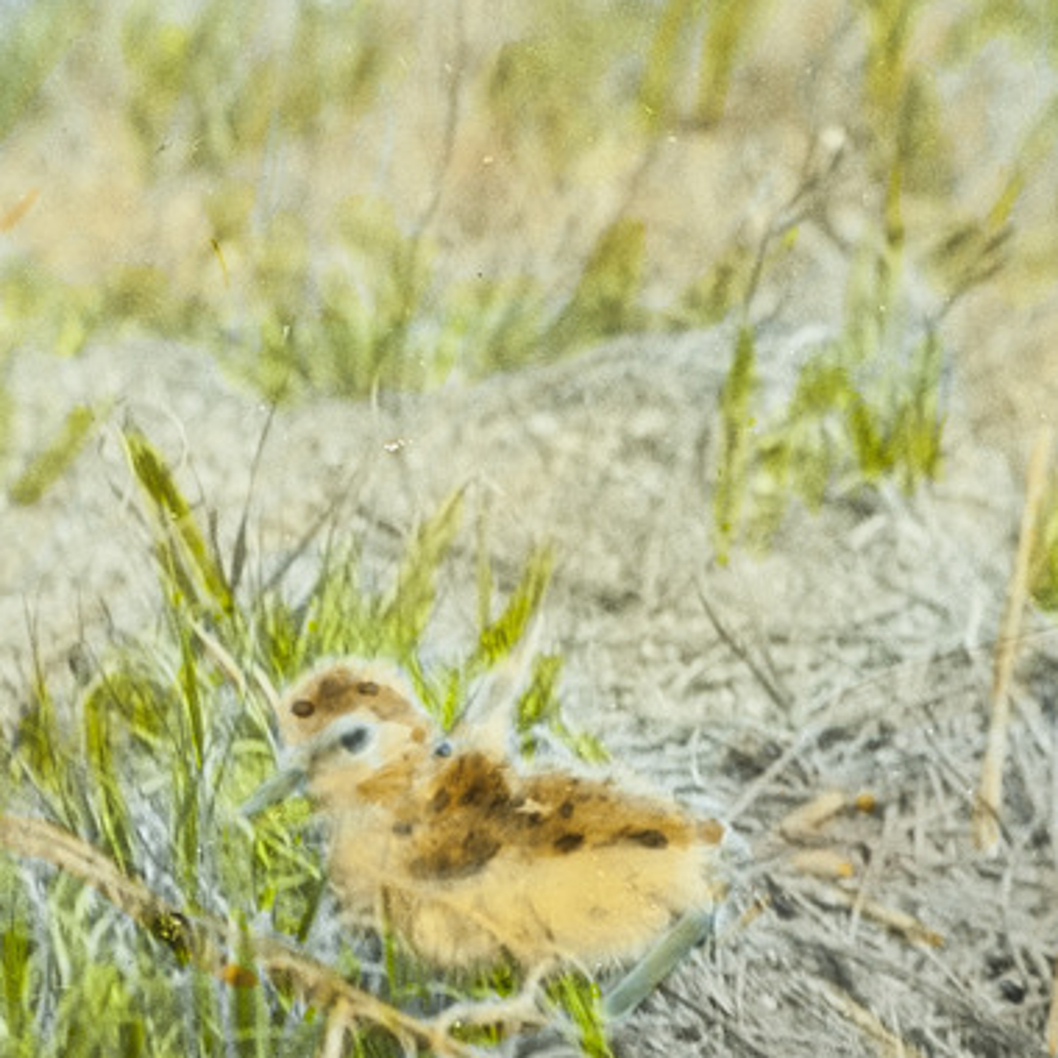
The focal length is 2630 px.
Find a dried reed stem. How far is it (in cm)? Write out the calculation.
Location: (1009, 650)
Edge pixels: (981, 850), (1042, 427)
Apparent span = sqrt((1042 - 981)^2 + (850 - 427)^2) = 427 px
Physical span: about 8.9 cm
Distance = focal length * physical span / apparent span = 2630 * 8.9 / 427 = 54.8 cm
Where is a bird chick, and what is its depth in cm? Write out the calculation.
Location: (480, 836)
Edge pixels: (285, 747), (675, 920)
Apparent span = sqrt((675 - 285)^2 + (920 - 747)^2) = 427 px
Physical span: about 8.8 cm
Distance = focal length * physical span / apparent span = 2630 * 8.8 / 427 = 54.2 cm
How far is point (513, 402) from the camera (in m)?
0.55
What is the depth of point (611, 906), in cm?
54.5
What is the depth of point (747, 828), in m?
0.55
